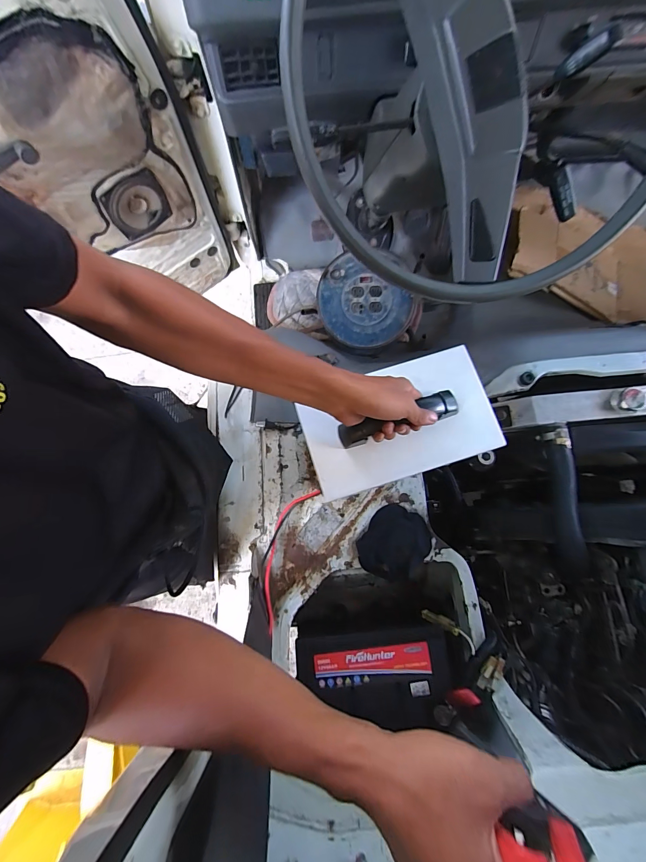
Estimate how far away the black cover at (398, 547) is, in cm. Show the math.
Endpoints: (416, 512), (374, 575)
Actual size ≈ 14.9 cm
Apparent size = sqrt((416 - 374)^2 + (575 - 512)^2) = 76 px
Focal length ≈ 350 px
Distance from the camera = focal length * actual size / apparent size = 350 * 14.9 / 76 = 68.6 cm
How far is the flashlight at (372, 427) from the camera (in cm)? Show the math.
Endpoints: (338, 436), (456, 400)
Actual size ≈ 17.6 cm
Apparent size = sqrt((456 - 338)^2 + (436 - 400)^2) = 123 px
Distance from the camera = focal length * actual size / apparent size = 350 * 17.6 / 123 = 50.1 cm
